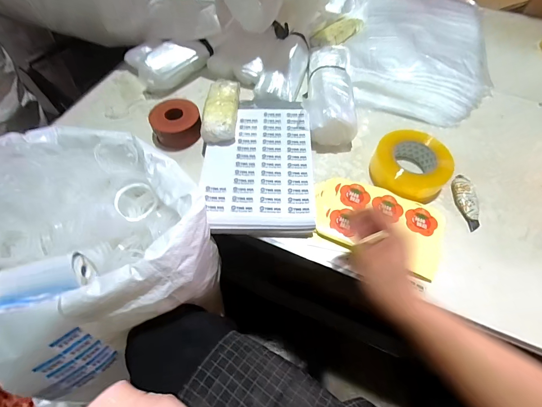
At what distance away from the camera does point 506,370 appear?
0.987ft

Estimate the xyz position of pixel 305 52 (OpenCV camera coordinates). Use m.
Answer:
(0.085, -0.370, 0.722)

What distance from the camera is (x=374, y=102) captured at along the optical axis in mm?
681

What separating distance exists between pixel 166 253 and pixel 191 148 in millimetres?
293

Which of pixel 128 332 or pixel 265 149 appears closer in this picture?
pixel 128 332

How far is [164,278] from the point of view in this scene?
38.8 centimetres

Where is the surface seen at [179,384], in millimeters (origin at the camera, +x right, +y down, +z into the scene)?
(-128, 254, 414)

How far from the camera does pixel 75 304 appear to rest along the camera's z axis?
0.355m

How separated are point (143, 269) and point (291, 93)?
48.9cm

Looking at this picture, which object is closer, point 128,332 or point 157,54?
point 128,332

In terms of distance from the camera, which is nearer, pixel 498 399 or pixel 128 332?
pixel 498 399

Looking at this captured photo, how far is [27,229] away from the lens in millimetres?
443

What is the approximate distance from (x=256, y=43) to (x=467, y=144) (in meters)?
0.537

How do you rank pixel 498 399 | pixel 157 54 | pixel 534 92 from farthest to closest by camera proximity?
pixel 534 92, pixel 157 54, pixel 498 399

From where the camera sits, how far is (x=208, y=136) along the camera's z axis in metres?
0.564

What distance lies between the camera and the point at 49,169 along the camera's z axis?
0.460m

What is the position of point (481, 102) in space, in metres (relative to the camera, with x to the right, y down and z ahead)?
(0.496, -0.238, 0.696)

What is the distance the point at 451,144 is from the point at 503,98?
0.721 ft

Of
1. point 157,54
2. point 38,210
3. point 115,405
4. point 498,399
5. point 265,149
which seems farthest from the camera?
point 157,54

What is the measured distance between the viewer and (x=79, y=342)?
39.3 cm

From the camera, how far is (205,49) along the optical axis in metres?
0.705

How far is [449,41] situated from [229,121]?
635 mm

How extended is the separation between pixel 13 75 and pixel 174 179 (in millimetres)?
544
